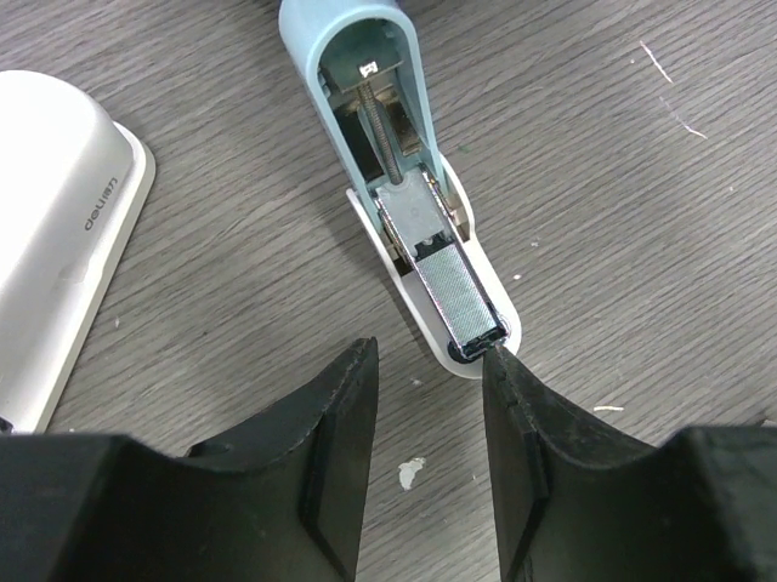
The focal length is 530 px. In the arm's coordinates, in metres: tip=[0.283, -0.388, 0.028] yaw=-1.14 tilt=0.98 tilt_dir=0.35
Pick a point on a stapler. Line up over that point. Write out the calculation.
Stapler: pixel (349, 36)
Where the gripper would land: (424, 356)
Error right in the picture ≈ -0.022 m
Error up in the picture ≈ 0.061 m
Picture right, in the arm's axes = (cos(yaw), sin(yaw)) = (cos(-1.14), sin(-1.14)) = (0.418, -0.909)
Picture up, in the arm's axes = (-sin(yaw), cos(yaw)) = (0.909, 0.418)
Move = error right * picture right + error up * picture up = -0.022 * (0.418, -0.909) + 0.061 * (0.909, 0.418) = (0.046, 0.045) m
Target = tip + move = (0.283, -0.388) + (0.046, 0.045) = (0.329, -0.343) m
Length of the move = sqrt(0.046^2 + 0.045^2) = 0.064 m
Lined up before the move (within 0.02 m)? 0.064 >= 0.02, so no
